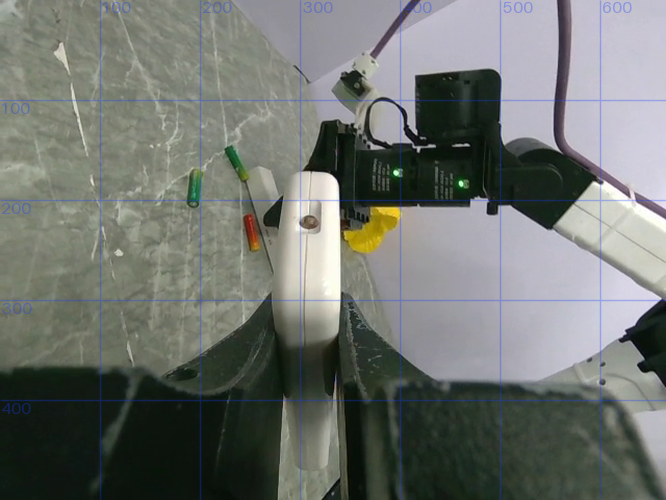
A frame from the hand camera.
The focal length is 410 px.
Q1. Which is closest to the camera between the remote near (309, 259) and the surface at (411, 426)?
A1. the surface at (411, 426)

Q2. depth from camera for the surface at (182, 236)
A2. 0.361 metres

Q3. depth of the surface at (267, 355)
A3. 0.090 metres

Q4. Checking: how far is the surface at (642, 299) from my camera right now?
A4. 0.682 metres

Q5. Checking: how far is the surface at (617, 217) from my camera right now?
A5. 0.333 metres

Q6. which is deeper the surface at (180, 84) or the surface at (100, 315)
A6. the surface at (180, 84)

